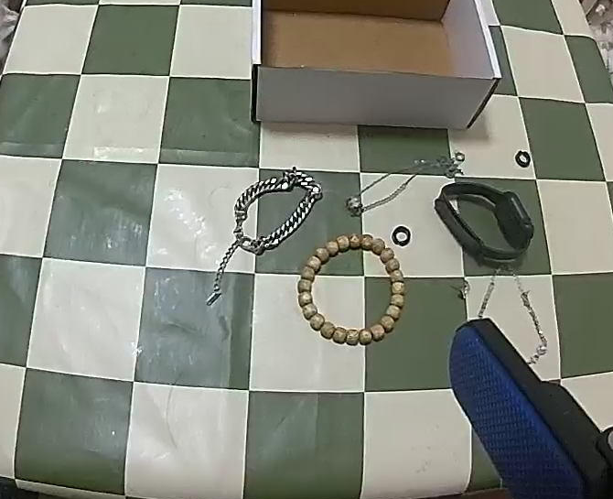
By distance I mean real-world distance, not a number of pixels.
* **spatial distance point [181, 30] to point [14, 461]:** 37 centimeters
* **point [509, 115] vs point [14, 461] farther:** Point [509, 115]
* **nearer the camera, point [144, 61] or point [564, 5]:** Point [144, 61]
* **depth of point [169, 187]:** 40 centimeters
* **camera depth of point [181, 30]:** 44 centimeters
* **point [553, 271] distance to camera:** 41 centimeters
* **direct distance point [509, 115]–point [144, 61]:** 31 centimeters
